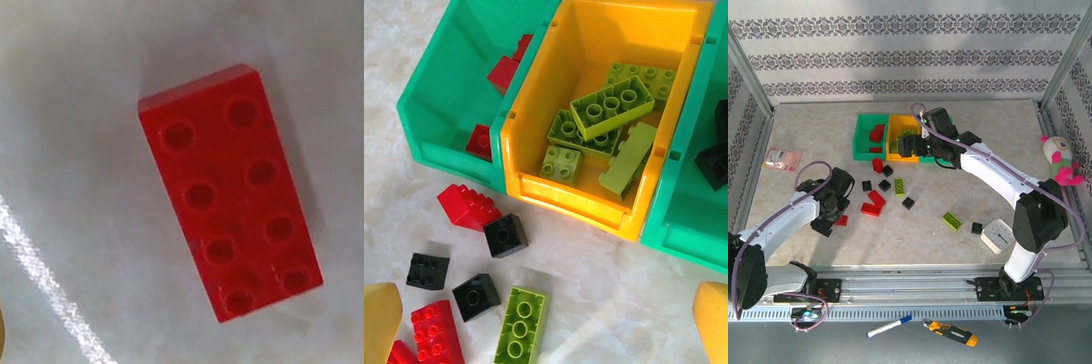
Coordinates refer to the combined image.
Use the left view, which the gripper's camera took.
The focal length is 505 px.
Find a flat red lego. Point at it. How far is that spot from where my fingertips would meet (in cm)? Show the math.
Where the fingertips would meet: pixel (198, 316), depth ≈ 9.4 cm
Flat red lego: pixel (229, 190), depth ≈ 13.0 cm
Ahead = object depth - fingertip depth = 13.0 - 9.4 = 3.6 cm
Right of the fingertips ≈ 0.8 cm
Down from the fingertips ≈ -1.9 cm
Total distance = √(ahead² + right² + down²) = √(3.6² + 0.8² + (-1.9)²) = 4.1 cm
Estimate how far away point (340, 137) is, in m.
0.150
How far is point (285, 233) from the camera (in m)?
0.132
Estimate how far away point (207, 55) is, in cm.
14.0
